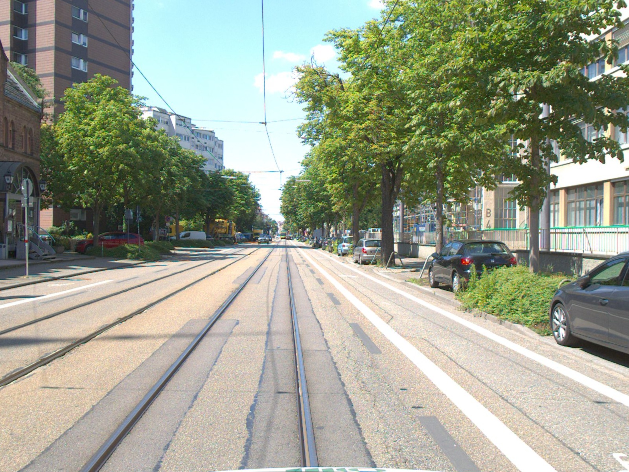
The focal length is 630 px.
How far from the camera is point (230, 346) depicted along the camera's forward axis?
8633 mm

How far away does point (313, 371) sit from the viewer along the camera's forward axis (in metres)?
7.17

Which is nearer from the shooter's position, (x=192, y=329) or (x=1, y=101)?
(x=192, y=329)

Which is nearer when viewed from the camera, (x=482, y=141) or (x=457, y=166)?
(x=482, y=141)

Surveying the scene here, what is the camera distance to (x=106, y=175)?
130ft

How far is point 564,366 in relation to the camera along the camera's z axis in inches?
315

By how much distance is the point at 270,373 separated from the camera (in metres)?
7.07

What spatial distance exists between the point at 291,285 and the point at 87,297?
6652 millimetres

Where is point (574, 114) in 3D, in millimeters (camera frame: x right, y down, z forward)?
(5228, -2334, 12867)

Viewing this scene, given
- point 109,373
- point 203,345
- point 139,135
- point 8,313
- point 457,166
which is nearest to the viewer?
point 109,373

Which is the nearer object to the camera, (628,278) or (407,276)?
(628,278)

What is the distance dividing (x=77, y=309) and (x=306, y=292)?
6.27 metres

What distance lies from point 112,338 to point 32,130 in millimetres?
31735

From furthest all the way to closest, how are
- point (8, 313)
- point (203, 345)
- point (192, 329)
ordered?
point (8, 313), point (192, 329), point (203, 345)

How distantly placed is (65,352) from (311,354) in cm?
313

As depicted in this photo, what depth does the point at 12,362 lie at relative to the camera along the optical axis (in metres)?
7.38

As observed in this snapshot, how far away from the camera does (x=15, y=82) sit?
126 ft

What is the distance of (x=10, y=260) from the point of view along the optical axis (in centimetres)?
2744

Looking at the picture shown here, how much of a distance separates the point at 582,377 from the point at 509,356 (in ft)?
4.03

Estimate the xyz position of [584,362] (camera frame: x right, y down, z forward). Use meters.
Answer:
(3.56, 1.59, 8.47)

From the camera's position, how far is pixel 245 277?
74.2ft

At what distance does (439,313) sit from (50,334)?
7488 millimetres

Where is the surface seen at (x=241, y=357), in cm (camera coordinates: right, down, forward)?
(-92, 145, 790)
